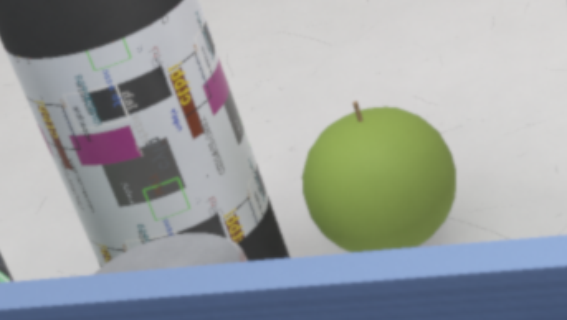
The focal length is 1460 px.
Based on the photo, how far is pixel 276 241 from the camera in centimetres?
70.7

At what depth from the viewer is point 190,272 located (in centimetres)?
41.1

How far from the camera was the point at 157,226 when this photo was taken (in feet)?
2.176

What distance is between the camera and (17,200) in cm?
88.0

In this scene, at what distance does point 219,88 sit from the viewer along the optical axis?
0.665 meters
